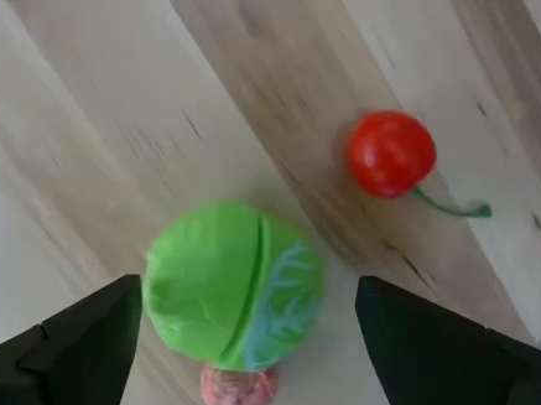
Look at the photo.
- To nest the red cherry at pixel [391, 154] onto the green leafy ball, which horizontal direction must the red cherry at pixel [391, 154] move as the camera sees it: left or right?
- left
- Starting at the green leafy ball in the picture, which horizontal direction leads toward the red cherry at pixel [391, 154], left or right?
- right
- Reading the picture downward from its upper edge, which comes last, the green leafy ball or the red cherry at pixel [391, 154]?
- the green leafy ball
